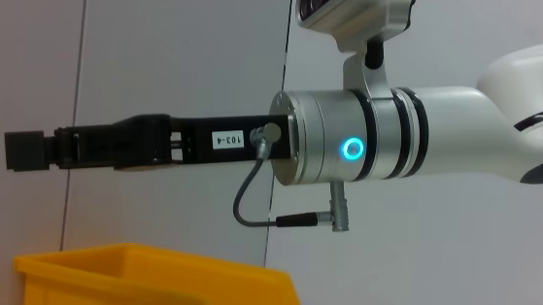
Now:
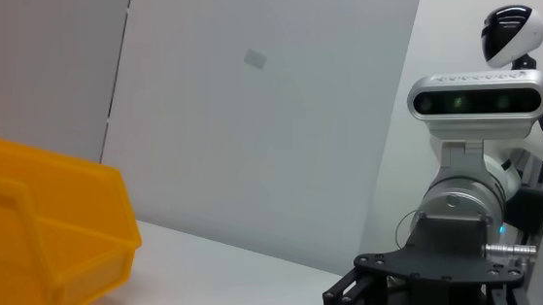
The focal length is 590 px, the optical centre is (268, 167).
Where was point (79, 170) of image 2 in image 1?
[249, 277]
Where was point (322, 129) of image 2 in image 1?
[496, 210]
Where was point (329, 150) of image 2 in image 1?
[507, 232]
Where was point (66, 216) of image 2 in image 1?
out of view
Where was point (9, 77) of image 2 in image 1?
[179, 192]
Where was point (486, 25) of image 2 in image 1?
out of view
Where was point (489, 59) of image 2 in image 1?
out of view
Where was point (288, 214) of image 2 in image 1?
out of view
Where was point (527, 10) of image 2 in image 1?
out of view
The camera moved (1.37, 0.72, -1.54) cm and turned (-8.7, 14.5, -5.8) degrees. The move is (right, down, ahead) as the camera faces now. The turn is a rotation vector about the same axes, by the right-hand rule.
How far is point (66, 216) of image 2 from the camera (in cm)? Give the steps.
In image 1: out of view, so can't triangulate
Depth ≈ 53.6 cm
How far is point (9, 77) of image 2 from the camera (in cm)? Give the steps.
In image 1: (179, 192)
Lens distortion: small
Corrected for the turn = (179, 192) rotated by (8.7, -14.5, 5.8) degrees = (18, 82)
Disparity in x = 18 − 9 = 9 px, too small to triangulate
Depth ≈ 64.7 cm
